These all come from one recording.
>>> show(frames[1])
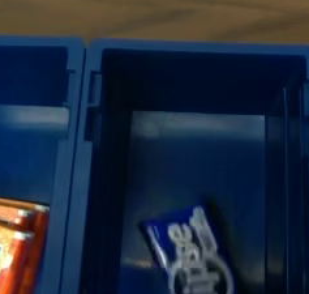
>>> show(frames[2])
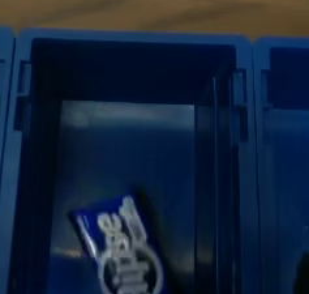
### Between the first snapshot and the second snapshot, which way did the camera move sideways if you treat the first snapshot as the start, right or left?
right

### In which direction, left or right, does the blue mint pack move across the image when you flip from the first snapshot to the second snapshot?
left

